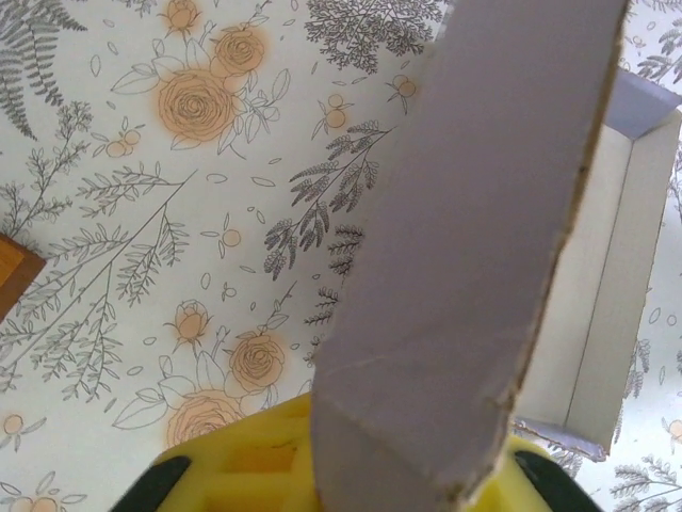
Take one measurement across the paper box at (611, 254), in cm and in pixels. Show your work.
Real size ≈ 19.9 cm
Edges: (559, 442), (659, 88)
Size in pixels = √((659 - 559)² + (442 - 88)²) = 368 px
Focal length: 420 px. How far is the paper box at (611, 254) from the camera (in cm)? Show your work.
Depth = focal length · real size / size in pixels = 420 · 19.9 / 368 = 22.7 cm
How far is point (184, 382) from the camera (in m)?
0.205
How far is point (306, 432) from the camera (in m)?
0.071
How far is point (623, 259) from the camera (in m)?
0.234
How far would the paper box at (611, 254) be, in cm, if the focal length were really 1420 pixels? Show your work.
Depth = focal length · real size / size in pixels = 1420 · 19.9 / 368 = 76.8 cm
